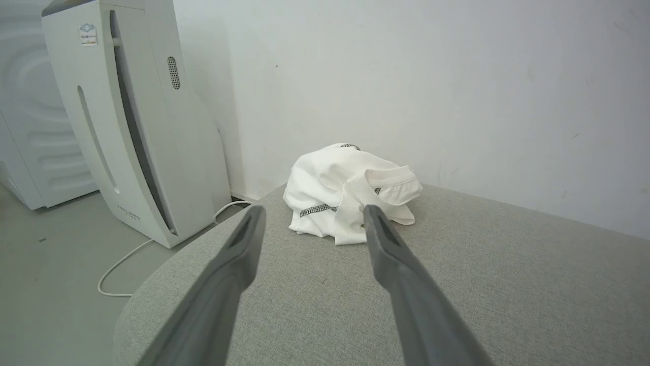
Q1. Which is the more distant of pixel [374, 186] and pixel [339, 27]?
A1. Pixel [339, 27], I'd say.

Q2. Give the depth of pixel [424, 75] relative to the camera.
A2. Its depth is about 591 mm.

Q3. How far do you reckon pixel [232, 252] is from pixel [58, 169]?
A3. ~1480 mm

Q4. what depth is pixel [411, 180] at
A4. I'd say 343 mm.

